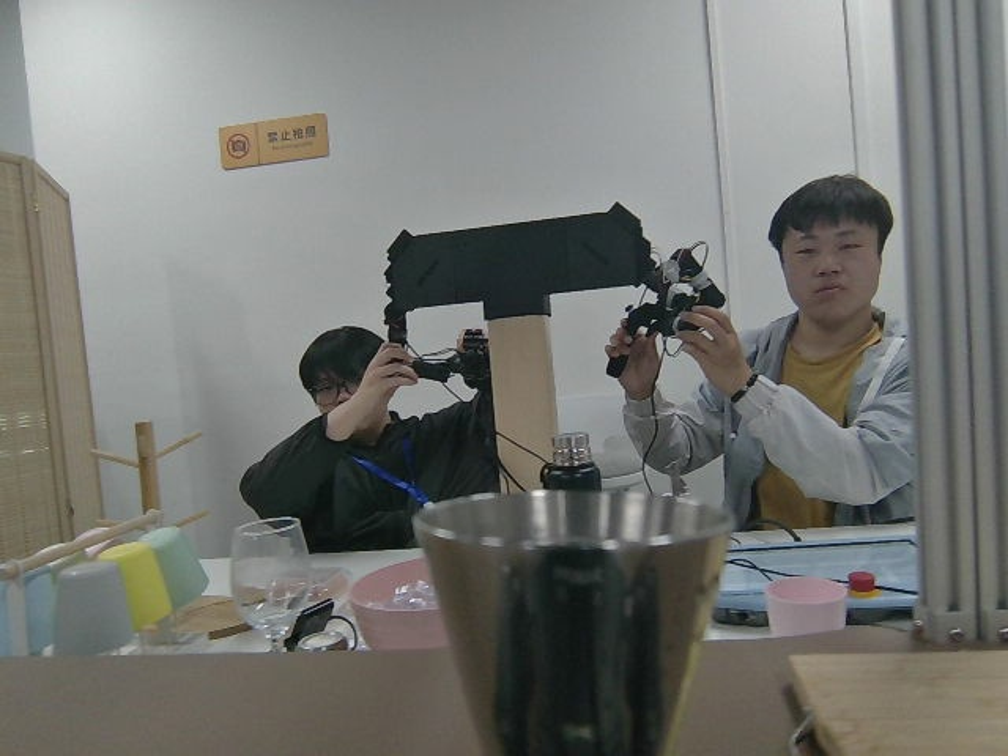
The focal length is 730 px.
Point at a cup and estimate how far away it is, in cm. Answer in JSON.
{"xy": [807, 605], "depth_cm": 68.6}
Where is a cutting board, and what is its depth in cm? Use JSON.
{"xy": [922, 701], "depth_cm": 41.9}
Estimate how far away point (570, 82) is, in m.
2.43
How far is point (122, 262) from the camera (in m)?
2.65
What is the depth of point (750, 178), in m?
2.35
